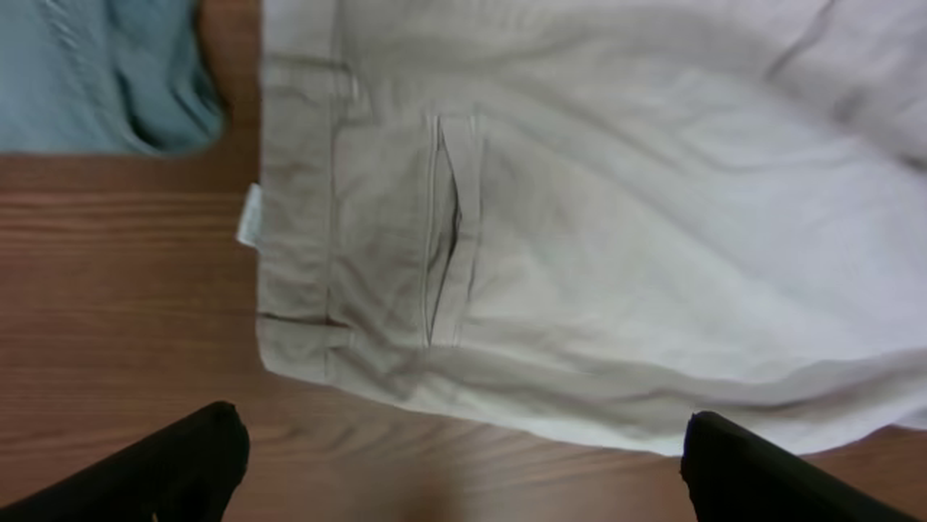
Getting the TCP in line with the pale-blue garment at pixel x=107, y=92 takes 155 mm to the left and 50 mm up.
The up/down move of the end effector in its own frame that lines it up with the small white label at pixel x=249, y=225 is 27 mm down.
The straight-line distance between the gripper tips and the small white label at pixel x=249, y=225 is 219 mm.
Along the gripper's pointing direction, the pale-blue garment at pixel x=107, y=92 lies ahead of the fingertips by 142 mm.
